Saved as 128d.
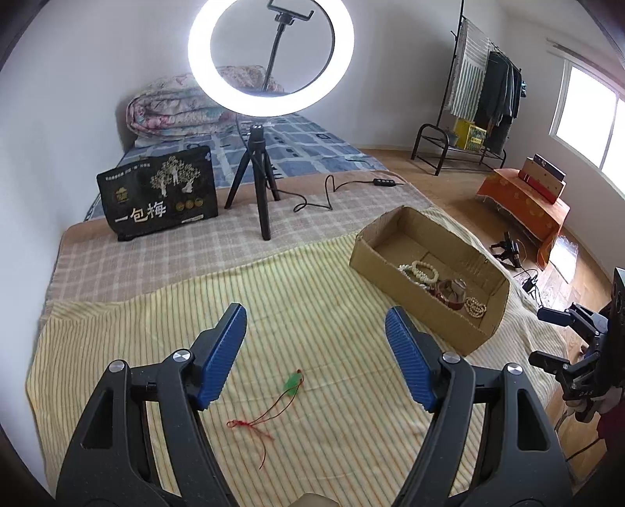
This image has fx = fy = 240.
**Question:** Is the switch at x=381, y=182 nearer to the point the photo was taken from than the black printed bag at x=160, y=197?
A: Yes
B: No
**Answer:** B

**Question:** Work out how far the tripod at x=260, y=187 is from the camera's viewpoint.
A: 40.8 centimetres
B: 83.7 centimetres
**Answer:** A

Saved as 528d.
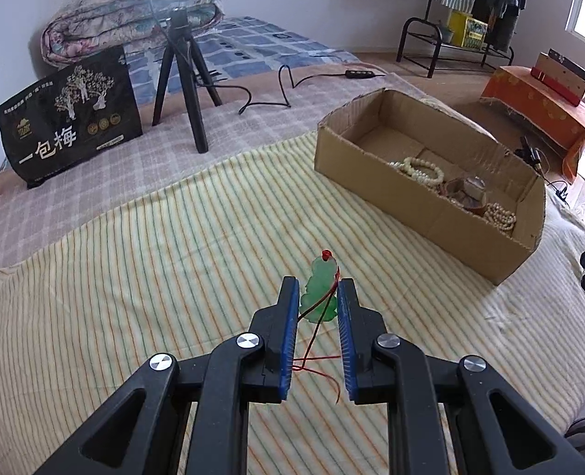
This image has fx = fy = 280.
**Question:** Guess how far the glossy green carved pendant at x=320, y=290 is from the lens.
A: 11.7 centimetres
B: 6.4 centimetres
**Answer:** A

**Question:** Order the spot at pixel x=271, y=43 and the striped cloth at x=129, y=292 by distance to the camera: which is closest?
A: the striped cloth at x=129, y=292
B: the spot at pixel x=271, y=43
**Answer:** A

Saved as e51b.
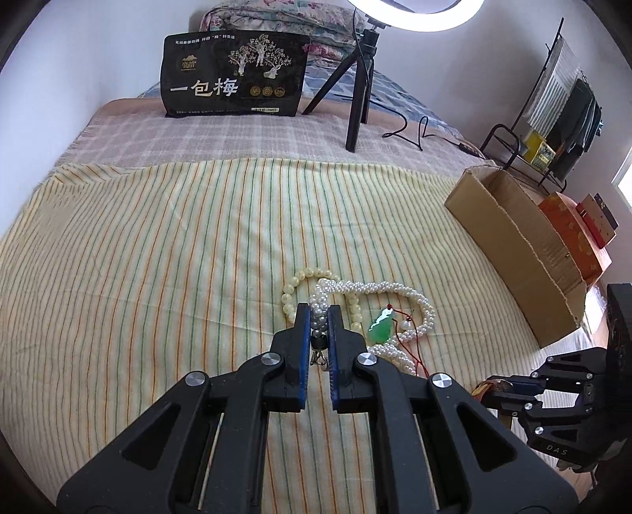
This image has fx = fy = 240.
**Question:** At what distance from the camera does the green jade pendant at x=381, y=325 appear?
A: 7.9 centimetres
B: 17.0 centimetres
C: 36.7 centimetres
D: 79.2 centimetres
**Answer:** B

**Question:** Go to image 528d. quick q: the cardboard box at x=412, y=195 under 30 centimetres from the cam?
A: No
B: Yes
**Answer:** B

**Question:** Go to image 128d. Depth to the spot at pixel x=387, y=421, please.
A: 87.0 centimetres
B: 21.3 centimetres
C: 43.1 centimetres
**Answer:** B

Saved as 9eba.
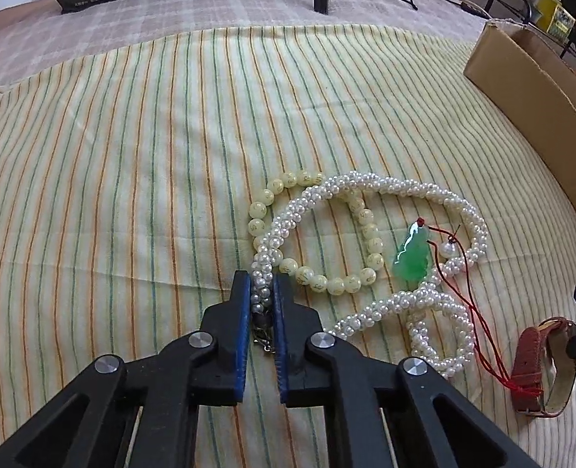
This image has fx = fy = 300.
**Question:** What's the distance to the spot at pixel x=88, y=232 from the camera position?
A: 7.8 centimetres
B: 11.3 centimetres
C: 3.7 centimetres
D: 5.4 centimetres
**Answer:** B

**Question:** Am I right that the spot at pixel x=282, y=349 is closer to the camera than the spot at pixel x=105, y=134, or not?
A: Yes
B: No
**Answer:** A

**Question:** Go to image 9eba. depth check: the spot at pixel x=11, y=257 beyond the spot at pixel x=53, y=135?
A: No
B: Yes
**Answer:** A

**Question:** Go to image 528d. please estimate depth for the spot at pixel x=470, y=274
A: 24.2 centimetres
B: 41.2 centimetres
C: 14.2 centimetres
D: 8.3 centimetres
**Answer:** A

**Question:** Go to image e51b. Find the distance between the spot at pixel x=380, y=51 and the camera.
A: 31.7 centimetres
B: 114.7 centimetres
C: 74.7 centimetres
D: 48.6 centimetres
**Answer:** B

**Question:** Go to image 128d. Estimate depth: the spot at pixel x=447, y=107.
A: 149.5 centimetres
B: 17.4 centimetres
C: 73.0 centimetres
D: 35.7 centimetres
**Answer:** A

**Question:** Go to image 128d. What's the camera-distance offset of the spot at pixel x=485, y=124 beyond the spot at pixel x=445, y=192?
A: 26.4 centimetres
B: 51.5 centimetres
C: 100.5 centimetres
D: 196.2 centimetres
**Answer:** A

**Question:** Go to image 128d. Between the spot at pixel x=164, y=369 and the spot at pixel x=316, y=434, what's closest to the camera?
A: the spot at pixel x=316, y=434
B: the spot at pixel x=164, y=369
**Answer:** B

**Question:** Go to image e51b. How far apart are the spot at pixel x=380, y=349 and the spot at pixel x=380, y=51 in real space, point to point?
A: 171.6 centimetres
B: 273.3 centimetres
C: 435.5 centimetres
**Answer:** A

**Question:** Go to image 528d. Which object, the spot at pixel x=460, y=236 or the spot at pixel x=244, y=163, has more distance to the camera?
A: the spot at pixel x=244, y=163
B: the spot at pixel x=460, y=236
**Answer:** A

